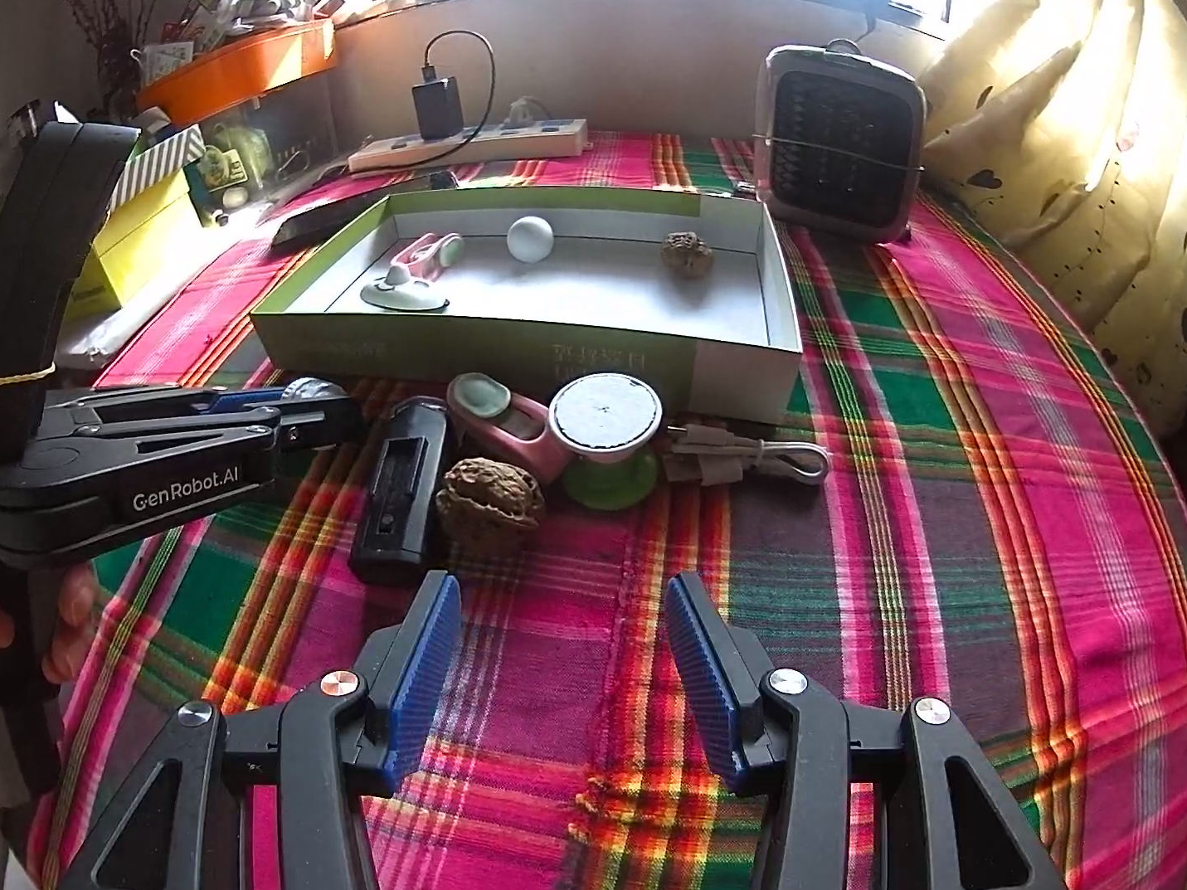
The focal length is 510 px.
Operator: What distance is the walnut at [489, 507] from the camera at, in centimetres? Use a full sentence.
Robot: From the lens, the walnut at [489, 507] is about 14.1 centimetres away.
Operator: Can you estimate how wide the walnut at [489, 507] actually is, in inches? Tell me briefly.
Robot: Width-wise, the walnut at [489, 507] comes in at 1.2 inches.
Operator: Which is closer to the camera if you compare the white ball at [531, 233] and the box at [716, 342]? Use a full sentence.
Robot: Comparing how far the white ball at [531, 233] and the box at [716, 342] are from the camera, the nearer is the box.
